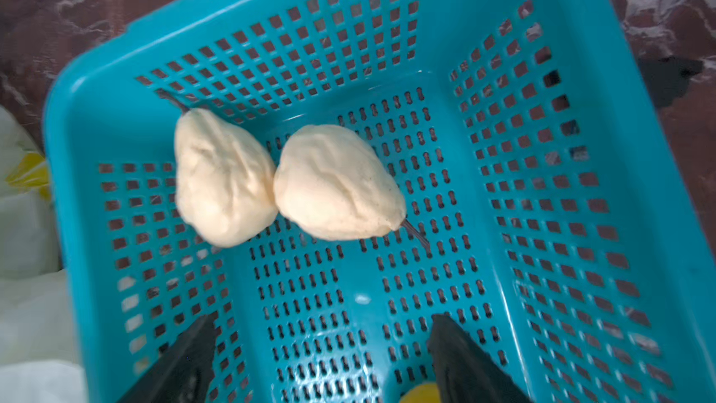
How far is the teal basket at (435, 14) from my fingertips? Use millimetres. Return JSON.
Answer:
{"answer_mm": 167}
